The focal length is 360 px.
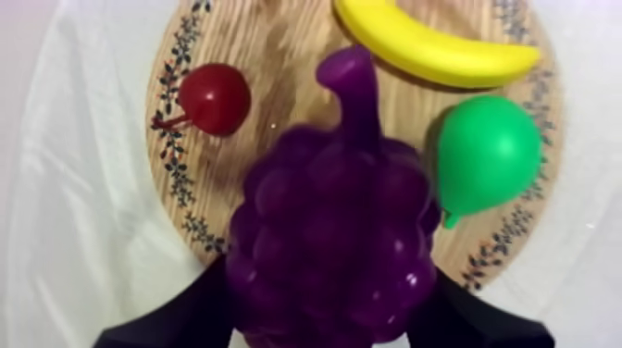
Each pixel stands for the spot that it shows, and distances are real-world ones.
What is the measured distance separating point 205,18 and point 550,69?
275 mm

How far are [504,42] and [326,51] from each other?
0.447 feet

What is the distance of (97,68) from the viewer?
297 mm

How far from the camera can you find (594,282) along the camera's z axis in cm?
23.8

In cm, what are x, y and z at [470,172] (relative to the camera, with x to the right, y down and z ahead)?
(9.7, -0.3, 20.2)

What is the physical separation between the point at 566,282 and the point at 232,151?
30.8cm

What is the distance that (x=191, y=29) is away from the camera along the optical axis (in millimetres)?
265

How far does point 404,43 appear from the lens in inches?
8.49

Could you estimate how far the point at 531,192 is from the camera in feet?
0.775

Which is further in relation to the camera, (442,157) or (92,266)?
(92,266)

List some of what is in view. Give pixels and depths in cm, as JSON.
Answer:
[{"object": "green pear", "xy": [486, 152], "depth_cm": 19.3}, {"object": "small red fruit", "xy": [215, 99], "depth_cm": 23.3}, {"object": "round wooden board", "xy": [278, 55], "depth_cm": 26.0}, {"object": "banana", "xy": [436, 50], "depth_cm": 21.2}]

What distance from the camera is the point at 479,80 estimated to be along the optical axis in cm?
21.1

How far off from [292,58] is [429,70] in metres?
0.102

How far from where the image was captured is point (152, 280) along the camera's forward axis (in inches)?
12.61

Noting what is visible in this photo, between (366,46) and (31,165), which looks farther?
(31,165)

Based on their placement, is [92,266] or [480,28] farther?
[92,266]

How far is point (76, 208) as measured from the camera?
32.9 centimetres

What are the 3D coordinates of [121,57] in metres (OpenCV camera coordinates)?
(-0.178, -0.113, 0.290)
